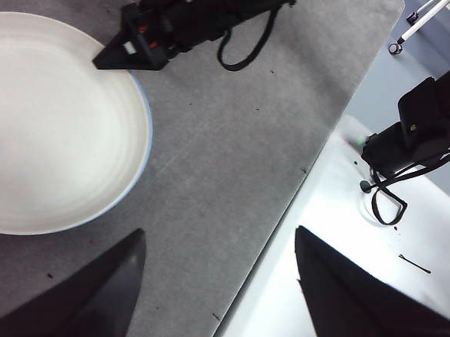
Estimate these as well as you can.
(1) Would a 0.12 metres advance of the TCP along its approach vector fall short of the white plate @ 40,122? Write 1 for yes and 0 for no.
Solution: 1
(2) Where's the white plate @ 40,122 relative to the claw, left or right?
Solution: left
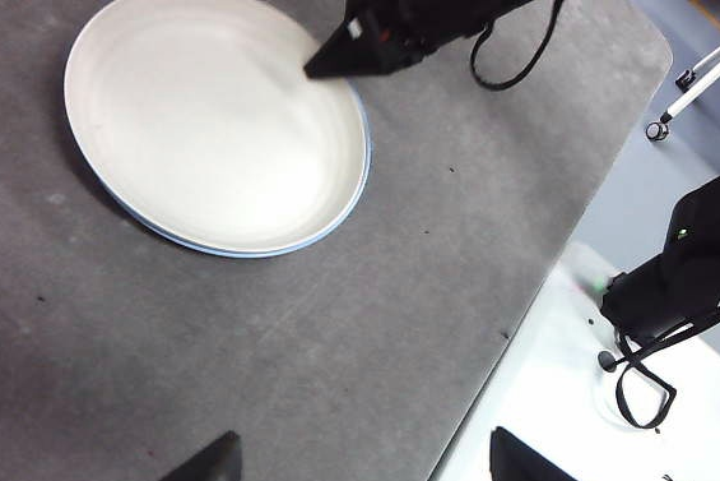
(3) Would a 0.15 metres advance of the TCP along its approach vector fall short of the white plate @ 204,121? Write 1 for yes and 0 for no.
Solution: 1
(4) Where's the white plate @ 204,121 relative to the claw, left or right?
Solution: left
